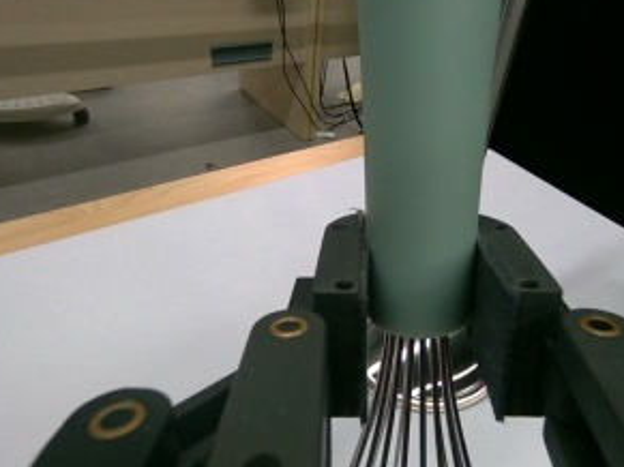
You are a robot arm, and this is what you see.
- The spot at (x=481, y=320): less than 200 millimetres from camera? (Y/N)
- Y
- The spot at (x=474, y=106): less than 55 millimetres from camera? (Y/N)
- N
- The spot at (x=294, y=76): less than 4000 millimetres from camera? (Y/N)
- Y
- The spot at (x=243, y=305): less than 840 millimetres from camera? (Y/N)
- Y
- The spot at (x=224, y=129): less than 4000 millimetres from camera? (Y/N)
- Y
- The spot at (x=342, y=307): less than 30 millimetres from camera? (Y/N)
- N
